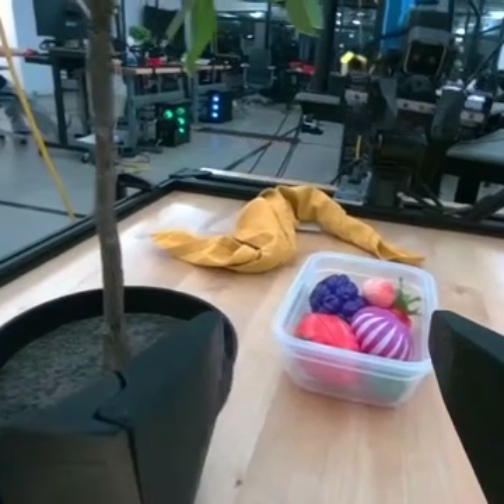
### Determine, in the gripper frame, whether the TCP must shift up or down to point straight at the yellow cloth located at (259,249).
Down.

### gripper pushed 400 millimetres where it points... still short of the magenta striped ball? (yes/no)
No.

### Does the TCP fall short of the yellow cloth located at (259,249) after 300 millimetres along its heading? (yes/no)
Yes.

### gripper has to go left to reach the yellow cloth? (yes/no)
Yes.

